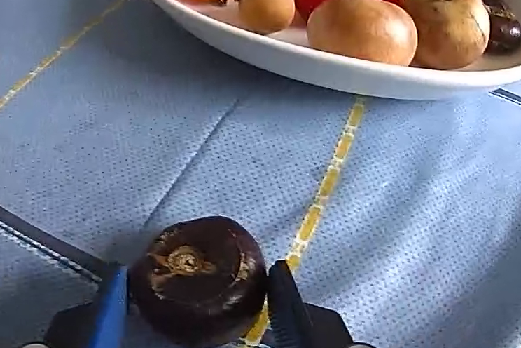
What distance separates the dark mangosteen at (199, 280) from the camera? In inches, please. 4.5
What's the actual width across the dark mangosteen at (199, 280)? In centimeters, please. 3.7
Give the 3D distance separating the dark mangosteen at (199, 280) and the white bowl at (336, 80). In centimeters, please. 9.3
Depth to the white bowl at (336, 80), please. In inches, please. 6.2
